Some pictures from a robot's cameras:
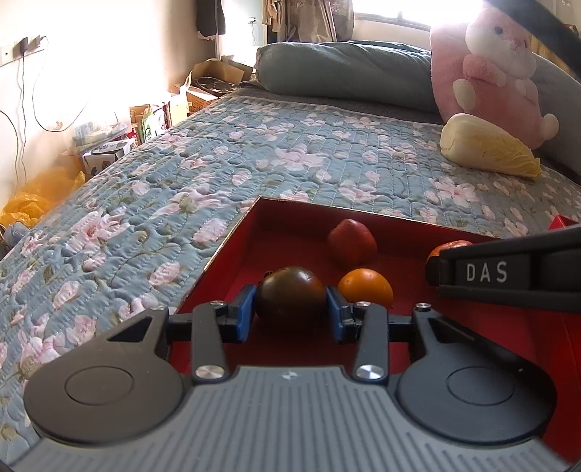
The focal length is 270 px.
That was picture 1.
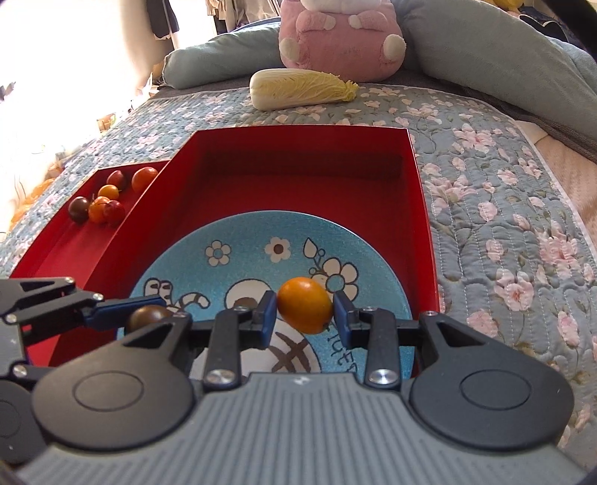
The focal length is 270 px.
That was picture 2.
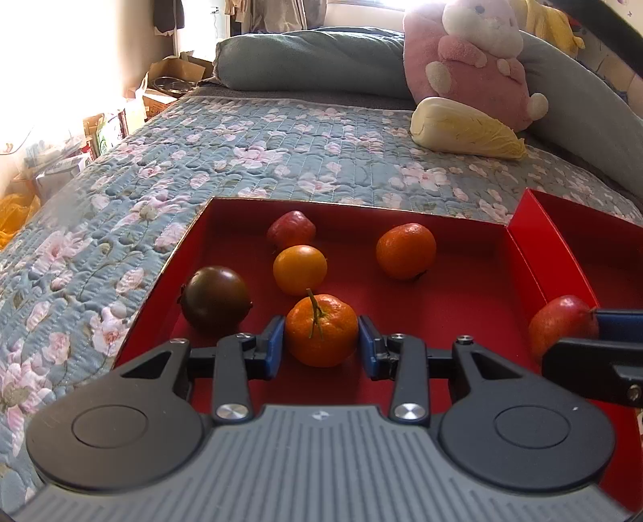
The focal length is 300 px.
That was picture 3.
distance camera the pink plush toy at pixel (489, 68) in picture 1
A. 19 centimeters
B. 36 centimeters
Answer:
B.
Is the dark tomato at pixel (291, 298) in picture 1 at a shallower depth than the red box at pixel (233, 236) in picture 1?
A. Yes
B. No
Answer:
A.
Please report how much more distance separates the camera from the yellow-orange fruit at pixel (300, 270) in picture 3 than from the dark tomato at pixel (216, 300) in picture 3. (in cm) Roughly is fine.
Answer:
3 centimeters
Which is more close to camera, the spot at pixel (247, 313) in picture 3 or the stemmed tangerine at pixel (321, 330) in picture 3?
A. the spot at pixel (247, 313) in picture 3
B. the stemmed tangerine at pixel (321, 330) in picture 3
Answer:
B.
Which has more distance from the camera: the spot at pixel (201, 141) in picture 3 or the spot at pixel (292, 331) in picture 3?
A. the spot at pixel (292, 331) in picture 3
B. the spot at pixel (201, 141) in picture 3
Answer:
B.
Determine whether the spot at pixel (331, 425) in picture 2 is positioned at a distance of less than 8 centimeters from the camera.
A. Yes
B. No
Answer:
A.
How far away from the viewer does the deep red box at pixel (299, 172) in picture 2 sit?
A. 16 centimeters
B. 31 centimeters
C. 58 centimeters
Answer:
B.
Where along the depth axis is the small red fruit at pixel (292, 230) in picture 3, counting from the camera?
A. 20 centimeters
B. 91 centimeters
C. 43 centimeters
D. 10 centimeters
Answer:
A.
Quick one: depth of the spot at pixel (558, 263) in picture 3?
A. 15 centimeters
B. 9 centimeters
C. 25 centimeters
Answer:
A.
